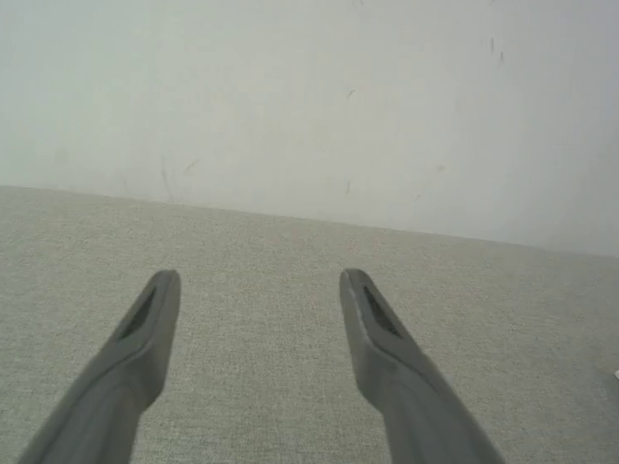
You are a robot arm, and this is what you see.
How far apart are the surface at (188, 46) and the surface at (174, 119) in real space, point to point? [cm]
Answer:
approx. 9.9 centimetres
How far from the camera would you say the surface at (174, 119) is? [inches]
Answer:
approx. 22.8 inches
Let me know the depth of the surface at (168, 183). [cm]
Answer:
approx. 62.0 centimetres
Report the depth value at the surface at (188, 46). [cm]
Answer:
approx. 54.0 centimetres
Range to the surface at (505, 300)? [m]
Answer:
approx. 0.385 metres
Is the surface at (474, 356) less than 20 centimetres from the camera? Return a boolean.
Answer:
false
